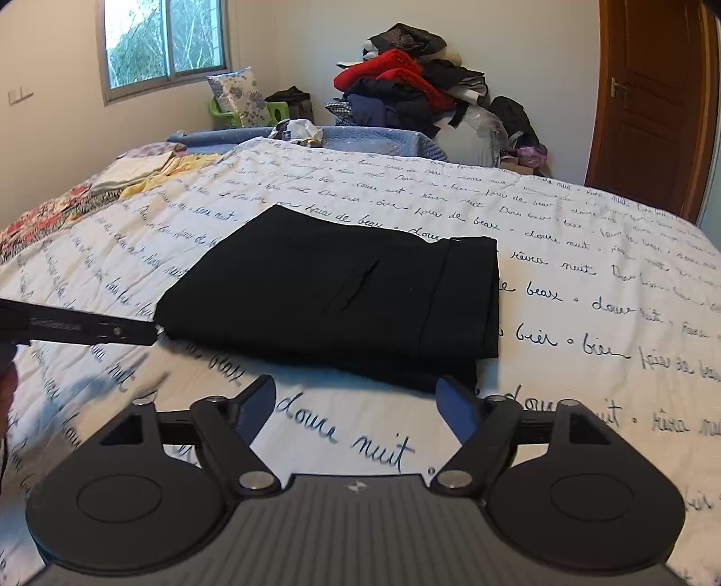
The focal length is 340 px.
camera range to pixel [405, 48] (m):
1.610
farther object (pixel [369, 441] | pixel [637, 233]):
pixel [637, 233]
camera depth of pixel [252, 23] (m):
2.174
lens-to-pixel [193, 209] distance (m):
0.528
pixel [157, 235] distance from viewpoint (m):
0.457
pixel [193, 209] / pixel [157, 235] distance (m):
0.096
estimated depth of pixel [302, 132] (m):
1.027
